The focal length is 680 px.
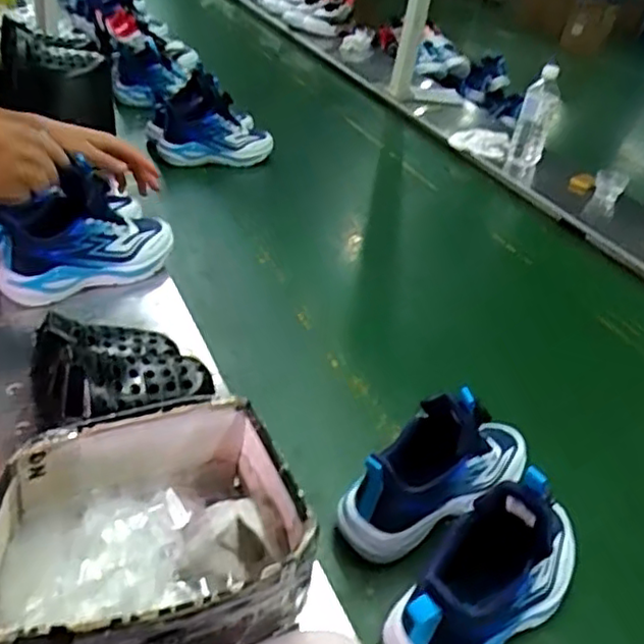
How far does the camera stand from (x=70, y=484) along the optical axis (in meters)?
0.518

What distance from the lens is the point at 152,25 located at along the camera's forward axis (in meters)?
1.853

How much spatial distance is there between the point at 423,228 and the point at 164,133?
0.561m

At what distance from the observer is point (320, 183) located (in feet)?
4.502

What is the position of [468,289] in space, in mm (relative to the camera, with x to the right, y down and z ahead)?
(305, -67, 1414)

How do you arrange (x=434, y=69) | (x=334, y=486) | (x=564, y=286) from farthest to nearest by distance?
(x=434, y=69), (x=564, y=286), (x=334, y=486)

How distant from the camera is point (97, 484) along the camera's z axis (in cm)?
53.1

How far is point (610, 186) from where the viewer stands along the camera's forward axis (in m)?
1.361

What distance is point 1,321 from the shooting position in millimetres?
796

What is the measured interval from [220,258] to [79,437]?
0.569 meters

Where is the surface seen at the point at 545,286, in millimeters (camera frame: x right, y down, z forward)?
(476, -75, 1442)

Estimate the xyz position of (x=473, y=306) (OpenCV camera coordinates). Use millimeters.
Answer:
(308, -32, 1379)

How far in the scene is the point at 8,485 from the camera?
1.546 ft

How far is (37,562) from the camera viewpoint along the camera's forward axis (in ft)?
1.602

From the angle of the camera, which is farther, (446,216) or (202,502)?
(446,216)

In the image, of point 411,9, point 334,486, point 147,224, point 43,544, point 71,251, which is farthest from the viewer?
point 411,9

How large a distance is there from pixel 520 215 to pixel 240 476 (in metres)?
1.086

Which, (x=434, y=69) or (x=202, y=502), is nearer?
(x=202, y=502)

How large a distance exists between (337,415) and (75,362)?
0.324 meters

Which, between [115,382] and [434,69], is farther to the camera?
[434,69]

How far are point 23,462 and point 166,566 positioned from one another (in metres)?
0.127

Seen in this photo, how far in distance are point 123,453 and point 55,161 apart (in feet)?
1.160

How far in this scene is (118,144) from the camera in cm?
94.8
